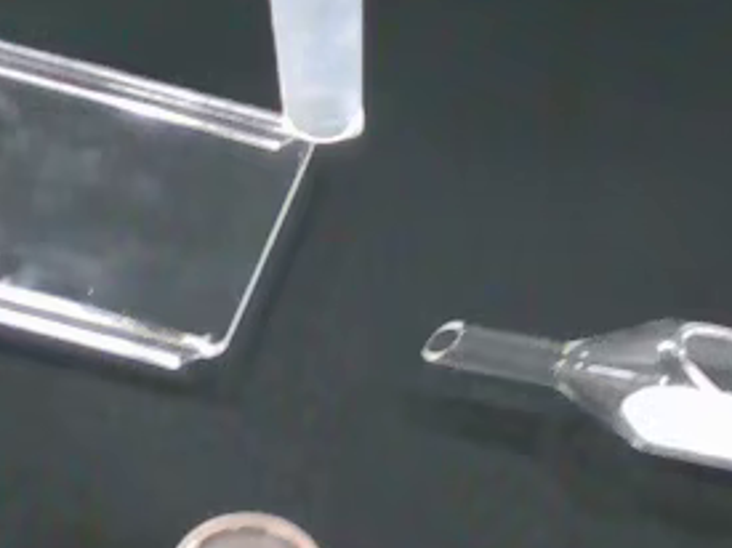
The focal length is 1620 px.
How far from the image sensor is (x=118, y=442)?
403 millimetres

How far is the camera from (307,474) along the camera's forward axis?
1.322 feet

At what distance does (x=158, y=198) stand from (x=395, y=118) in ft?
0.268

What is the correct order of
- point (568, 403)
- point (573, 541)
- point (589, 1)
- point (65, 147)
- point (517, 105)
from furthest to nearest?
point (589, 1) > point (517, 105) > point (65, 147) > point (568, 403) > point (573, 541)

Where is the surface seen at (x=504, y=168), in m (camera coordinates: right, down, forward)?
(0.041, -0.031, 0.489)

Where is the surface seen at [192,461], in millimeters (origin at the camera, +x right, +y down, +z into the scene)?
(-43, 46, 402)

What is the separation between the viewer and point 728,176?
0.496 metres

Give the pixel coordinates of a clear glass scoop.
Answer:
(648, 387)

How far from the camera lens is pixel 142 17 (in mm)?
518

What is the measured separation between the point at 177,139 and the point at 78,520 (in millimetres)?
134

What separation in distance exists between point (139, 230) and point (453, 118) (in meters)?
0.108

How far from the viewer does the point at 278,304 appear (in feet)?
1.447

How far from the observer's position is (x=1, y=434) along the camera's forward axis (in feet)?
1.319

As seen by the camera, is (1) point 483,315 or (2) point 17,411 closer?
(2) point 17,411

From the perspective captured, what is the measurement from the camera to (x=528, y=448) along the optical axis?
1.362ft

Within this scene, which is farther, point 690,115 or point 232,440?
point 690,115

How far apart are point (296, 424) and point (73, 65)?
14.5 cm

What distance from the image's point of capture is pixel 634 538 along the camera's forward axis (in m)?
0.398
